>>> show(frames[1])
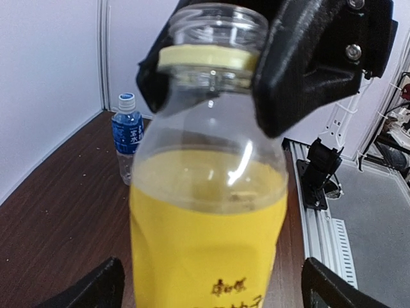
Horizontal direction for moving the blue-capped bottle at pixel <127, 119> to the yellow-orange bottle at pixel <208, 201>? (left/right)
right

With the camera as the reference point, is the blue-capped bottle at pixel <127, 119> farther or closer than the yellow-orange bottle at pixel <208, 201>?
farther

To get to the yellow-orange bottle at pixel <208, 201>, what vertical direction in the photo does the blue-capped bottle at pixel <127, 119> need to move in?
down

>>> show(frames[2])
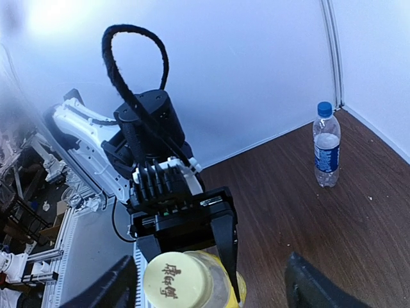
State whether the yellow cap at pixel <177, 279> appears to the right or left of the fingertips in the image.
left

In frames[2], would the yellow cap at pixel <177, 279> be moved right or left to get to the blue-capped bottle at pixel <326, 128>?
right

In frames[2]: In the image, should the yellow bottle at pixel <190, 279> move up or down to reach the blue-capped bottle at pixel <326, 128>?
up

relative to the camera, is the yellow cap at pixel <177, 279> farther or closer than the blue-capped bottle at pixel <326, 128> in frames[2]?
closer

